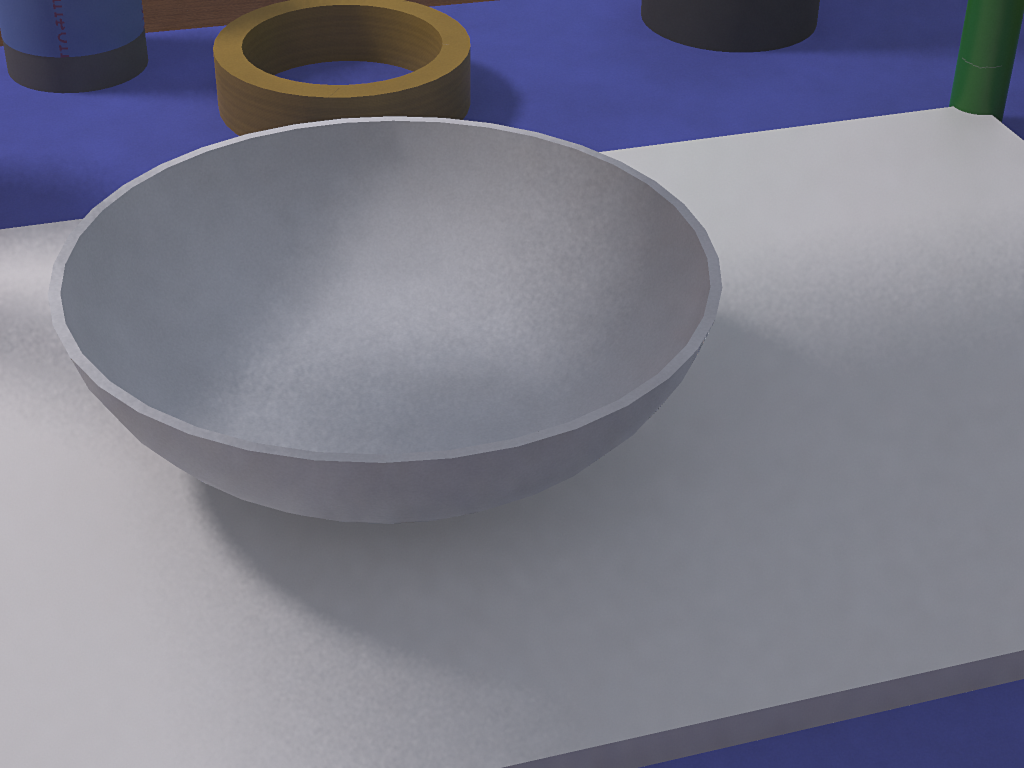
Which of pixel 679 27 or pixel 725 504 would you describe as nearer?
pixel 725 504

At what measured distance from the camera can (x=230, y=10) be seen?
2.279 metres

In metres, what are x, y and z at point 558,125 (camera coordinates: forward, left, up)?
(0.630, -0.018, 0.098)

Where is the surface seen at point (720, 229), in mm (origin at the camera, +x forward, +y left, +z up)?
(545, -68, 51)

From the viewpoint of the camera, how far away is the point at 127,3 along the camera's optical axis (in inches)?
25.29

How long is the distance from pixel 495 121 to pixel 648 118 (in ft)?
0.193

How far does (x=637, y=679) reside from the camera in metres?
0.375

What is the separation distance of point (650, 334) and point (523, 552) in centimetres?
7.5

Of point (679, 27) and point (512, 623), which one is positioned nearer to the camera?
point (512, 623)

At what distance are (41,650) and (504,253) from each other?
184mm

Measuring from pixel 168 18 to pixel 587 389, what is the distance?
1930 mm

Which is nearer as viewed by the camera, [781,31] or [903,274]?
[903,274]

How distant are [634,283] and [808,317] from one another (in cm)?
6.8

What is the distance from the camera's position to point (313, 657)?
0.379m

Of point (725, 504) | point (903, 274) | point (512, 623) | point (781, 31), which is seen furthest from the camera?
point (781, 31)

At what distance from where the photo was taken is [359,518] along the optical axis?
1.261ft

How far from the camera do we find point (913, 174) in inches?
22.83

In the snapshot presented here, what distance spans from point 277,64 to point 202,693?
13.93 inches

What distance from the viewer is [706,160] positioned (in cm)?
58.6

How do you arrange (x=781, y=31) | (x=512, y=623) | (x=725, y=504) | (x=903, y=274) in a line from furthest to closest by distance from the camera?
(x=781, y=31), (x=903, y=274), (x=725, y=504), (x=512, y=623)

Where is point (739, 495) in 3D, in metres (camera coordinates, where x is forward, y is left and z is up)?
(0.430, -0.059, -0.029)

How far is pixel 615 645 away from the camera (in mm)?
384

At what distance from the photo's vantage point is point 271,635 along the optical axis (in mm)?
384
